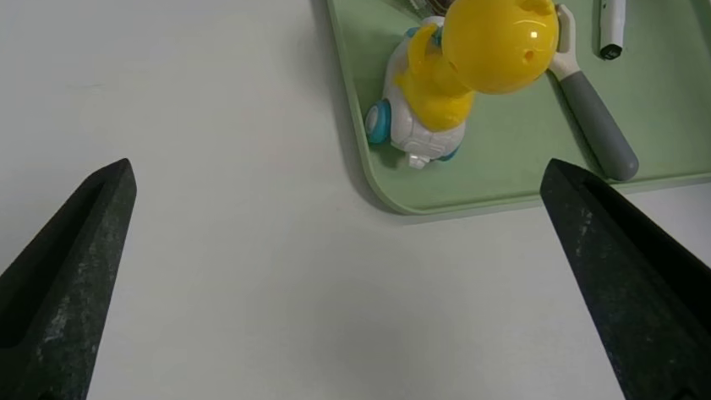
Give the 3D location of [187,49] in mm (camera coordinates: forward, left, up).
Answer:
(302, 97, 86)

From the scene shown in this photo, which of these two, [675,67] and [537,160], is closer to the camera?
[537,160]

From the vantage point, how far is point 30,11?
0.880ft

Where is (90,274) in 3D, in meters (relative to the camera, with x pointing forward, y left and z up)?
(0.089, 0.046, -0.013)

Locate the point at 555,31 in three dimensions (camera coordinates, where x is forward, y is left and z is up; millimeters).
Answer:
(259, -90, 77)

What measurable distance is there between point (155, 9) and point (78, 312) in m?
0.261

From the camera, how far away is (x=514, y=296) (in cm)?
36.2

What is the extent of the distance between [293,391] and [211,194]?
0.370 feet

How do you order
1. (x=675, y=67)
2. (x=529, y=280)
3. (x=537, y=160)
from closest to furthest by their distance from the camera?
(x=529, y=280), (x=537, y=160), (x=675, y=67)

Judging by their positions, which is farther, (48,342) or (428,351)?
(428,351)

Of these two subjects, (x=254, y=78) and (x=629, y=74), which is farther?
(x=629, y=74)

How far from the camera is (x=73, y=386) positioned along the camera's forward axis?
8.1 cm

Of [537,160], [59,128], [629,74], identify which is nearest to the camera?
[59,128]

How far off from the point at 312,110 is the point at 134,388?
0.183 m

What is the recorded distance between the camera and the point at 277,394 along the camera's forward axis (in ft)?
0.918

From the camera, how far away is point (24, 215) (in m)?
0.245

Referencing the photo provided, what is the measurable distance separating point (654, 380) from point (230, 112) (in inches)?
10.10

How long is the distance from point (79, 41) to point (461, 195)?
9.64 inches

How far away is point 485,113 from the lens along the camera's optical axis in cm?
38.6

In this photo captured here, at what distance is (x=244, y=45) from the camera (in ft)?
1.049

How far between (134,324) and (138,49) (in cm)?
14.9

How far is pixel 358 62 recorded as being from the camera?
35.0cm

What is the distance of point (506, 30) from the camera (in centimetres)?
25.3
